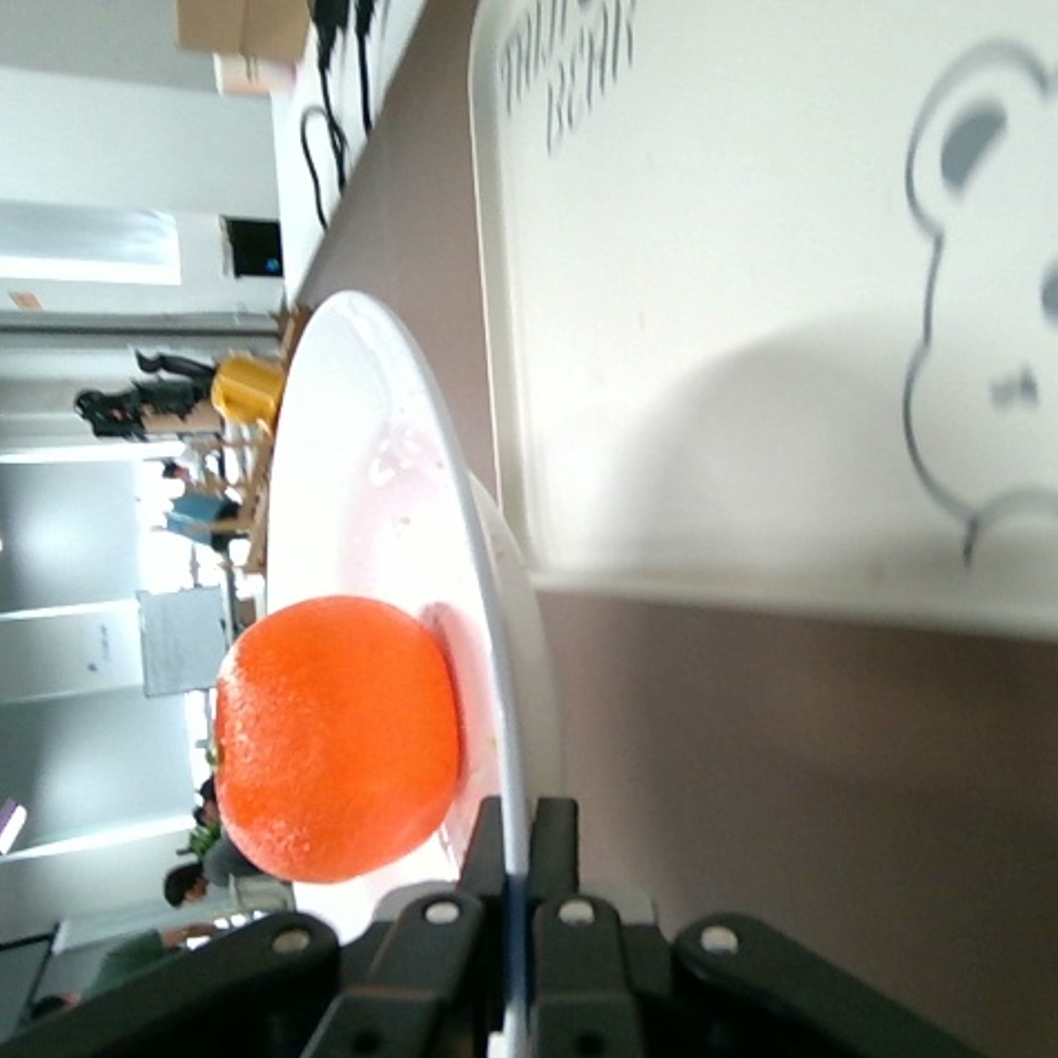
A grasp on the orange requires a jaw opening of about six centimetres.
